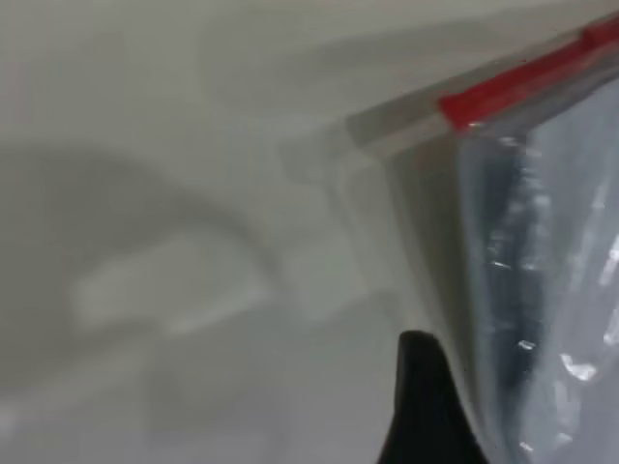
Q: farther from camera: pixel (369, 109) than pixel (128, 336)? Answer in JSON.
A: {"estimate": true}
Q: Checking: how far is pixel (277, 79) from my camera right now, in inches? Answer in JSON.
A: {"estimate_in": 7.1}
Q: Depth comparison between pixel (214, 389) and pixel (444, 304): which is farther? Answer in JSON.
A: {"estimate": "pixel (444, 304)"}
Q: Which is more close to camera, pixel (353, 379) or pixel (110, 212)? Answer in JSON.
A: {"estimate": "pixel (110, 212)"}
Q: Let me check the distance from pixel (110, 212) to pixel (214, 389). In inches, please. Answer in JSON.
A: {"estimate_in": 2.2}
